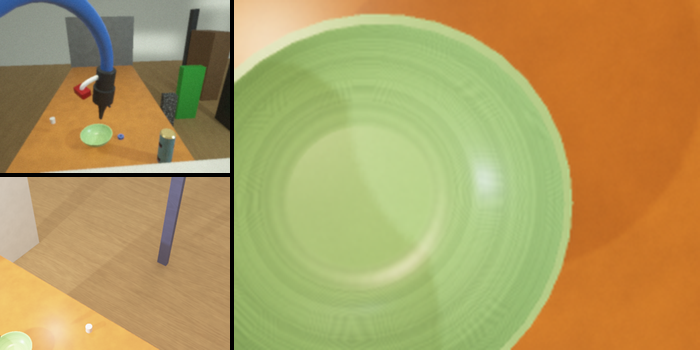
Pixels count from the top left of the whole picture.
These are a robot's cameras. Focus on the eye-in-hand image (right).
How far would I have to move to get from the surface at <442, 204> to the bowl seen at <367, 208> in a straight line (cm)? Approximately 3.0 centimetres.
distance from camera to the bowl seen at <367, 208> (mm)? 275 millimetres.
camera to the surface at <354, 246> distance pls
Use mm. Roughly 277 millimetres from the viewpoint.
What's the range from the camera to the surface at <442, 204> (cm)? It's 28.4 centimetres away.
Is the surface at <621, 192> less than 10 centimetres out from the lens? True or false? false
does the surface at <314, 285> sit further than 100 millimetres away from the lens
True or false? true
